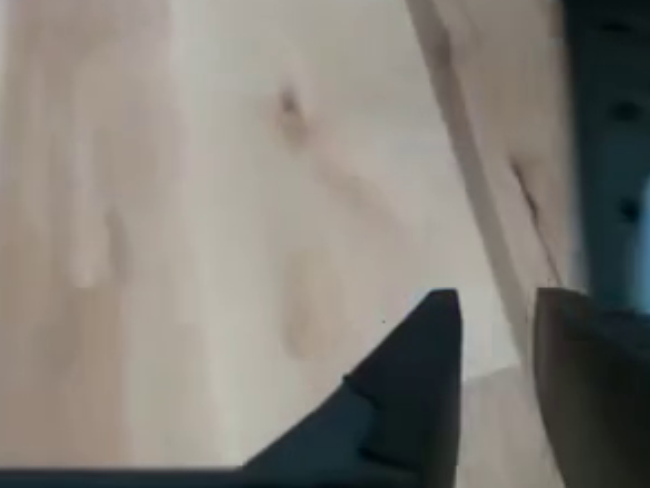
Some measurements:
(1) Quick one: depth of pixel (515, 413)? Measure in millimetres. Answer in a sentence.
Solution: Pixel (515, 413) is at a depth of 195 mm.
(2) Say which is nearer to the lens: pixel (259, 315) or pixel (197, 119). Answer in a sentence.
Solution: Measured from the camera, the closer of pixel (259, 315) and pixel (197, 119) is pixel (259, 315).
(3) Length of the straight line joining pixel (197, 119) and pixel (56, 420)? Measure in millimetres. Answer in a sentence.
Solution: The Euclidean distance from pixel (197, 119) to pixel (56, 420) measures 110 mm.
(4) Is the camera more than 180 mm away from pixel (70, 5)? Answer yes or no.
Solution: Yes.
